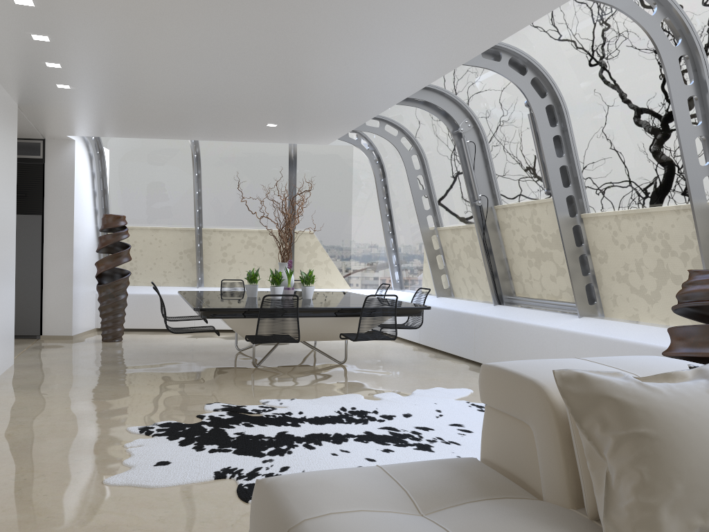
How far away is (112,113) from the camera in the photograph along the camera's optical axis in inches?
283

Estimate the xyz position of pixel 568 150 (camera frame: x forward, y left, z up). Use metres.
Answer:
(5.94, -2.07, 1.11)

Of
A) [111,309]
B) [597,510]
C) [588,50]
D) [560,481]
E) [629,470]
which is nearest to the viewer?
[629,470]

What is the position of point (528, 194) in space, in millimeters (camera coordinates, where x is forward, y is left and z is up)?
(6752, -1915, 788)

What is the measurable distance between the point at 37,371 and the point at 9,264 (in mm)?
1191

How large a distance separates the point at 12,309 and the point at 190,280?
3.88m

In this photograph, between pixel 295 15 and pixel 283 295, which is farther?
pixel 283 295

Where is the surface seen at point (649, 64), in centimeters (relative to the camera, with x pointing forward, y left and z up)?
(482, -231, 158)

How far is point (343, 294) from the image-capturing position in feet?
28.4

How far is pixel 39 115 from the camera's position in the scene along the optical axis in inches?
290

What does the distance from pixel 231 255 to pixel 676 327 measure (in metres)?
7.83

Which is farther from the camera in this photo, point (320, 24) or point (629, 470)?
point (320, 24)

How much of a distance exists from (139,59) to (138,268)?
5.76m

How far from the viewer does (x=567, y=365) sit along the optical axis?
7.83 ft

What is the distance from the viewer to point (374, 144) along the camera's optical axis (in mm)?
9812

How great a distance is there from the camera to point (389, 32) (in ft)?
14.7

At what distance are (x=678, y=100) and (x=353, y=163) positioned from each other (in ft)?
20.5

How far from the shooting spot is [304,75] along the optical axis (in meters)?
5.54

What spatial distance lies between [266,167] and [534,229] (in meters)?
4.96

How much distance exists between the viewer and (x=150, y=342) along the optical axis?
28.9ft

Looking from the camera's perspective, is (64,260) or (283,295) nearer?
(283,295)

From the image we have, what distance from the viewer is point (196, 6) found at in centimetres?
407

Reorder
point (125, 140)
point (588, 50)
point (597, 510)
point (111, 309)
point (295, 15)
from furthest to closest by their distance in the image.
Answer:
point (125, 140) > point (111, 309) > point (588, 50) > point (295, 15) > point (597, 510)
